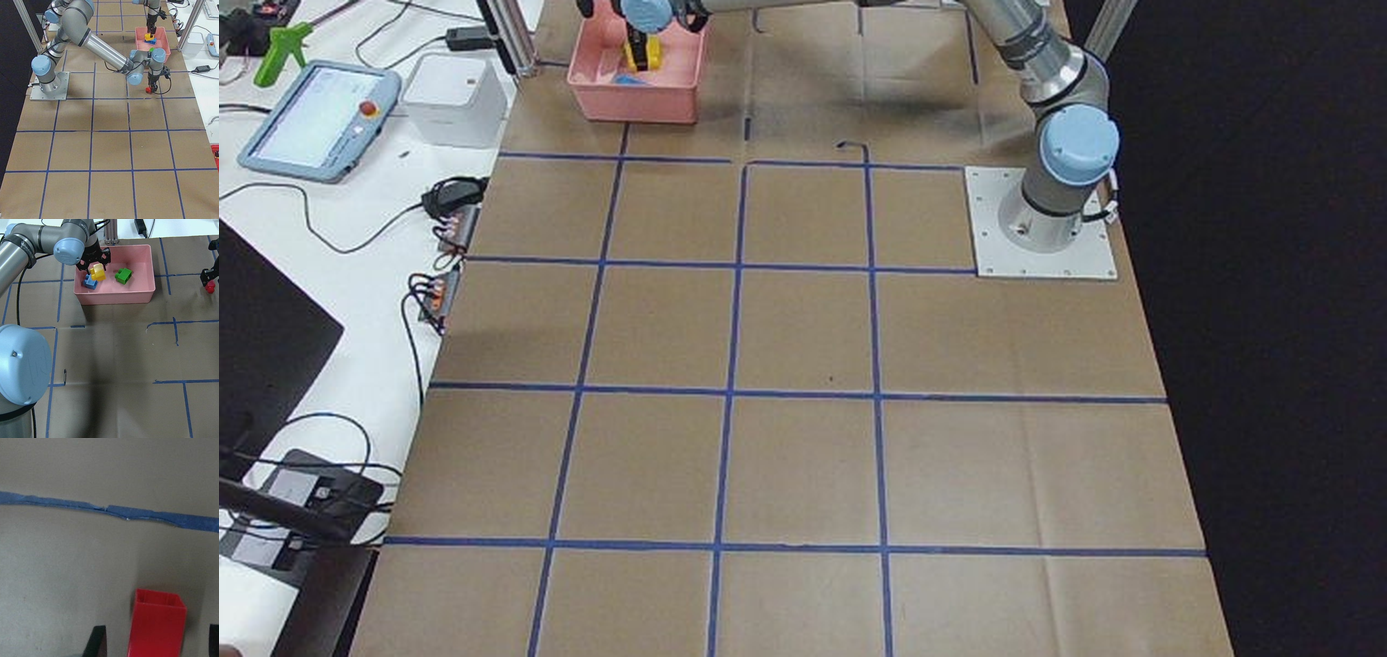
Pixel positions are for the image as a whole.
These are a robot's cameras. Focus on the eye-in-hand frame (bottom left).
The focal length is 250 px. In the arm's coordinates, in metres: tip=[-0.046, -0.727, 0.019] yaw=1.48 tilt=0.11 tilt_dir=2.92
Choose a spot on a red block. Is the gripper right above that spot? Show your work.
Red block: at (157, 633)
Where the gripper would land: (157, 636)
Offset right in the image ≈ -0.001 m
Offset up in the image ≈ 0.007 m
Image right, in the arm's axes = (cos(yaw), sin(yaw)) = (cos(1.48), sin(1.48)) = (0.091, 0.996)
Image up, in the arm's axes = (-sin(yaw), cos(yaw)) = (-0.996, 0.091)
Move = offset right × image right + offset up × image up = -0.001 × (0.091, 0.996) + 0.007 × (-0.996, 0.091) = (-0.007, 0.000) m
New position = tip + move = (-0.046, -0.727) + (-0.007, 0.000) = (-0.053, -0.727) m
Distance to move = √((-0.007)² + 0.000²) = 0.007 m
Lined up (within 0.02 m)? 0.007 < 0.02, so yes
